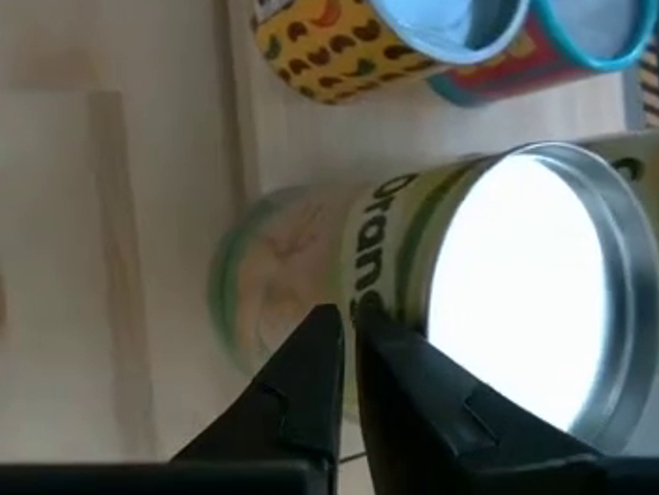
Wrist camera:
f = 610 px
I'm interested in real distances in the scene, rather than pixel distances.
point <620, 338> / point <446, 334> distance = 1.9 inches
point <562, 475> or point <276, 419> in front = Point <562, 475>
point <620, 338> observed depth = 5.5 inches
further back: point <446, 334> or point <364, 179> = Point <364, 179>
greater camera distance (point <551, 115>, point <360, 177>) = Point <551, 115>
real distance point <551, 115> to point <276, 419> = 9.4 inches
3D distance between point <364, 179> and point <562, 475> = 7.1 inches
